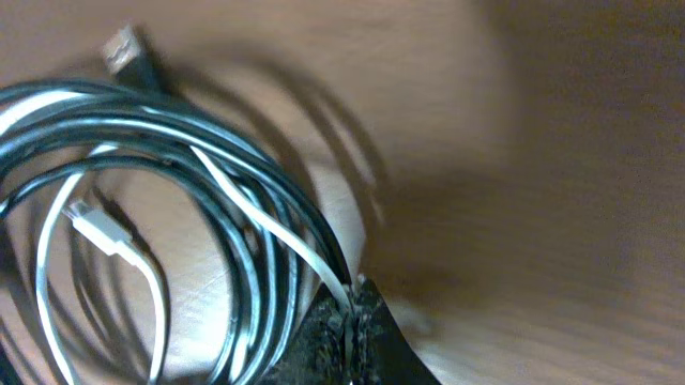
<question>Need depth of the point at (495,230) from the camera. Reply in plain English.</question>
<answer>It's about 109 mm away.</answer>
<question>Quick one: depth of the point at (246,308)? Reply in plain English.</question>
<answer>119 mm from the camera.</answer>
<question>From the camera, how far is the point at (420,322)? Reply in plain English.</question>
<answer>Roughly 113 mm.</answer>
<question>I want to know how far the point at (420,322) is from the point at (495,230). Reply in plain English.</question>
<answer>My estimate is 38 mm.</answer>
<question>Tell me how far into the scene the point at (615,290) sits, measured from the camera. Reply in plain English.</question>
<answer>Maybe 103 mm.</answer>
